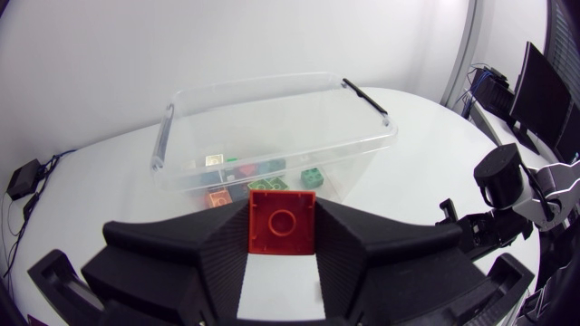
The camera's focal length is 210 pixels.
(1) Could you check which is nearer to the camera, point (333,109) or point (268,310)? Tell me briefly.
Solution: Should be point (268,310).
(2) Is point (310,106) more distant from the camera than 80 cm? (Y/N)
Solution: N
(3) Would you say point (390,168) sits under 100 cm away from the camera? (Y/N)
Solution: Y
